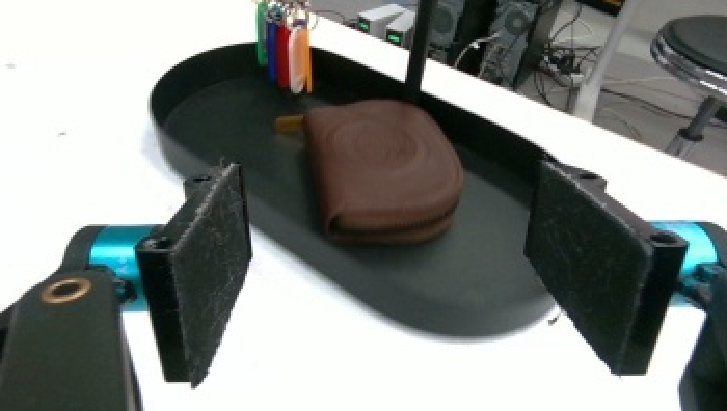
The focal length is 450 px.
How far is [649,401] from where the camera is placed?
0.668 ft

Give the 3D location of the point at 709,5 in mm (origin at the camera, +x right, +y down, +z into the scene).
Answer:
(1033, -599, 1384)

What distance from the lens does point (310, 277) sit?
0.774 ft

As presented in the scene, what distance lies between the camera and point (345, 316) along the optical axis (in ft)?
0.72

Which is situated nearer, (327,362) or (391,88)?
(327,362)

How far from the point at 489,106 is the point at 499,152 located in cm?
11.8

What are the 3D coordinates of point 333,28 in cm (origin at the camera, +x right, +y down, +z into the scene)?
(-3.3, -19.4, 49.8)

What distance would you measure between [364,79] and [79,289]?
301 mm

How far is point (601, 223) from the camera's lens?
0.08 meters

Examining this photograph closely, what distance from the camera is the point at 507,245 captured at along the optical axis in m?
0.26

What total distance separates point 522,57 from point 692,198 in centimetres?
141.6

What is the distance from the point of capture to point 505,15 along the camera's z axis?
5.102 feet

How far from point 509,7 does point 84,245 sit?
1689mm

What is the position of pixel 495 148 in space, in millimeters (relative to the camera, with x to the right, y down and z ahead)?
(89, -38, 308)

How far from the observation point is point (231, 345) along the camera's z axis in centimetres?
20.4

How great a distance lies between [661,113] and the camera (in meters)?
1.68

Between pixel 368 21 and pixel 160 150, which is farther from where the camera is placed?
pixel 368 21

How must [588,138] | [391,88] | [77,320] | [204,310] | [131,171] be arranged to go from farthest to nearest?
[588,138] > [391,88] > [131,171] > [204,310] > [77,320]

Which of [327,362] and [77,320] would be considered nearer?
[77,320]

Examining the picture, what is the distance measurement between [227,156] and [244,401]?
16.6cm

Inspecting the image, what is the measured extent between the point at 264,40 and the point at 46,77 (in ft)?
0.59

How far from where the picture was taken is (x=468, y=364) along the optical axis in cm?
20.8

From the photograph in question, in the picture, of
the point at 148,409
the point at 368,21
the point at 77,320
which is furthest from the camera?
the point at 368,21
